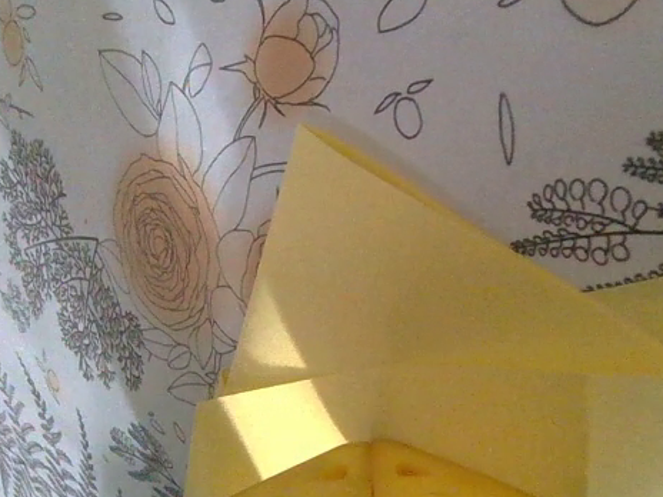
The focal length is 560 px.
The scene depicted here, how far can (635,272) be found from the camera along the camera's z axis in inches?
2.38

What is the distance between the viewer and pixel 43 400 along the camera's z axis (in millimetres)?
196

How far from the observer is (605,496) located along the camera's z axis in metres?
0.067

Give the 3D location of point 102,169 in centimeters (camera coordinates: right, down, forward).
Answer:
(-5.4, -1.9, 13.6)

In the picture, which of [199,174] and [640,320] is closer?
[640,320]

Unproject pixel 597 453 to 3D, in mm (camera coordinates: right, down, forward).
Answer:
(33, 26, 67)

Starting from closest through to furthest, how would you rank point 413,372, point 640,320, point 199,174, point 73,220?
1. point 640,320
2. point 413,372
3. point 199,174
4. point 73,220

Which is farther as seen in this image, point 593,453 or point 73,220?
point 73,220

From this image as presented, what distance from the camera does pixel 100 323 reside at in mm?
153

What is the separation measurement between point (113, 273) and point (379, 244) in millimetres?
86

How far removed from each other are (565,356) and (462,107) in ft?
0.112

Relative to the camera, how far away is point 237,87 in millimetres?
98

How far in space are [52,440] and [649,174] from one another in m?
0.207

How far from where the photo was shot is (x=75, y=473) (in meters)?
0.190

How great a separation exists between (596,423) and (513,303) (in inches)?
0.70

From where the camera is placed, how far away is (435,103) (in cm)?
7.3

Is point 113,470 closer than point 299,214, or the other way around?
point 299,214

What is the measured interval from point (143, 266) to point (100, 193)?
0.022 meters

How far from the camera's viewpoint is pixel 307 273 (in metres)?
0.094

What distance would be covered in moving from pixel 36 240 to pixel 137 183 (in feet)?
0.212

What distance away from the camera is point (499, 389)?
7.4 centimetres

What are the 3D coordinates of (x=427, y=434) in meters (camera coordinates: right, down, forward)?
(0.015, 0.028, 0.084)

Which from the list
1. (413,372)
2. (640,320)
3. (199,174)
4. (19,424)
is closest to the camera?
(640,320)
